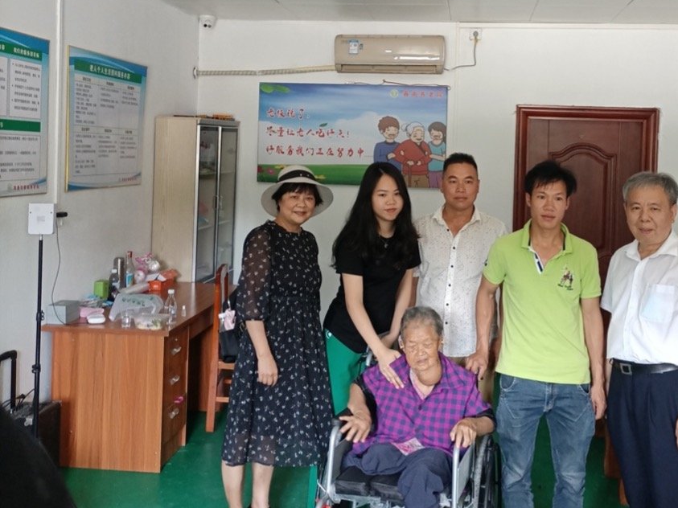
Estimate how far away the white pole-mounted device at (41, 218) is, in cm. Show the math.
Endpoints: (41, 202), (41, 238)
Real size ≈ 14.4 cm
Apparent size = 238 - 202 = 36 px
Focal length ≈ 670 px
Distance = focal length × real size / apparent size = 670 × 14.4 / 36 = 268.0 cm
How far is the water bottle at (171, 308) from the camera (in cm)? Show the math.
Endpoints: (170, 287), (170, 328)
Real size ≈ 21.0 cm
Apparent size = 328 - 287 = 41 px
Distance = focal length × real size / apparent size = 670 × 21.0 / 41 = 343.2 cm
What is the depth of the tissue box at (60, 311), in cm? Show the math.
Endpoints: (44, 312), (80, 312)
Real size ≈ 17.0 cm
Apparent size = 80 - 44 = 36 px
Distance = focal length × real size / apparent size = 670 × 17.0 / 36 = 316.4 cm
